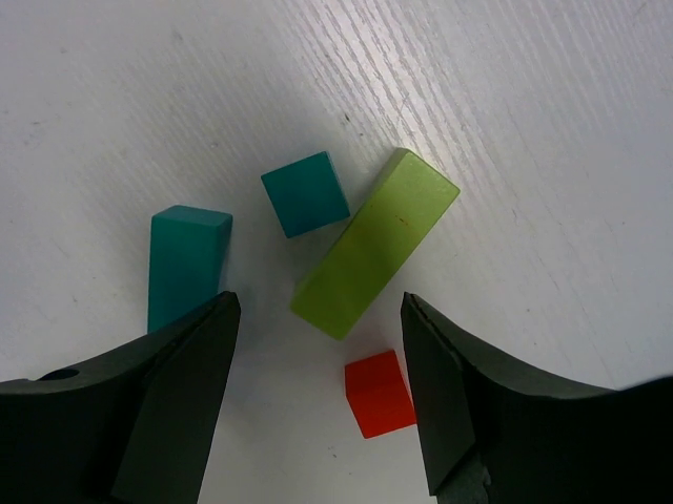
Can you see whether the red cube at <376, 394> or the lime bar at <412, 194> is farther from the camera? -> the red cube
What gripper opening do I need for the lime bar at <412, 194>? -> 25 mm
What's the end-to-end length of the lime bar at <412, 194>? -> 74 mm
